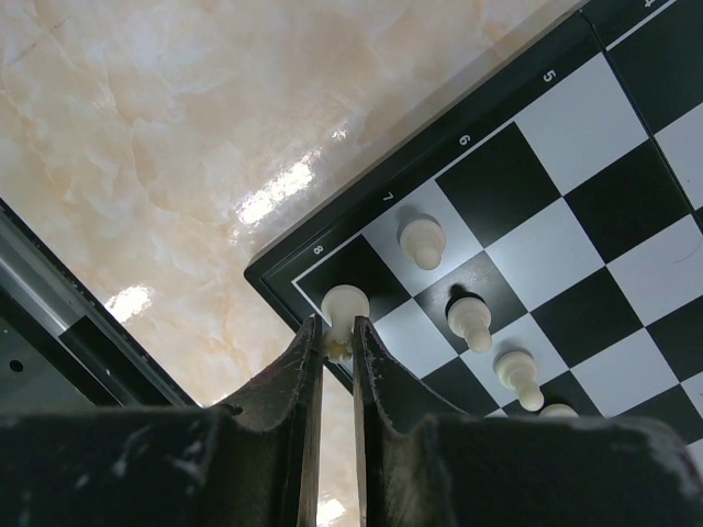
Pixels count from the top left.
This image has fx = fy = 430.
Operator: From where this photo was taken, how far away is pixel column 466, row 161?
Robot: The estimated depth of pixel column 466, row 161 from the camera is 14.5 centimetres.
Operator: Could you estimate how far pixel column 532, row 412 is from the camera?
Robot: Pixel column 532, row 412 appears at a camera distance of 17.6 centimetres.
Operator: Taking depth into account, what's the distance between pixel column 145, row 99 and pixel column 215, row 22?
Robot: As the crow flies, pixel column 145, row 99 to pixel column 215, row 22 is 3.8 centimetres.
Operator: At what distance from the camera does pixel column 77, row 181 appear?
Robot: In this image, the depth of pixel column 77, row 181 is roughly 17.0 centimetres.
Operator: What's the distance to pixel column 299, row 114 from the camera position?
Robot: The range from the camera to pixel column 299, row 114 is 15.8 centimetres.
